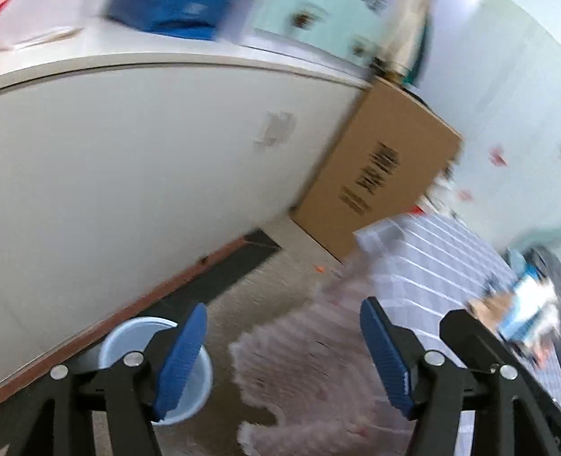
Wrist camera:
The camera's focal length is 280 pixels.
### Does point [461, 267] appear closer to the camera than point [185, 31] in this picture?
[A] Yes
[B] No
A

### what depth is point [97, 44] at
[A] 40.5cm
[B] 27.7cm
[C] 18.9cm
B

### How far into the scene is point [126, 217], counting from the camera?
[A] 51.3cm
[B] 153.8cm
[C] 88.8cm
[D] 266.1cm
A

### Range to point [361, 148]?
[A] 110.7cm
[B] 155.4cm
A

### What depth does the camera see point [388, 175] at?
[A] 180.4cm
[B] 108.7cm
B

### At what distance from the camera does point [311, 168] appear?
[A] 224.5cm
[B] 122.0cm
B

